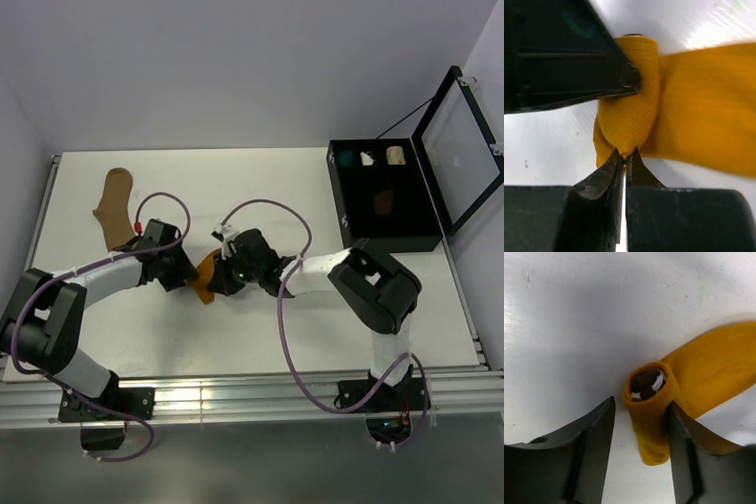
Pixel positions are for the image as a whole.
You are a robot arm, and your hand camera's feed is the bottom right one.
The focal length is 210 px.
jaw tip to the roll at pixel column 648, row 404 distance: 1.8 centimetres
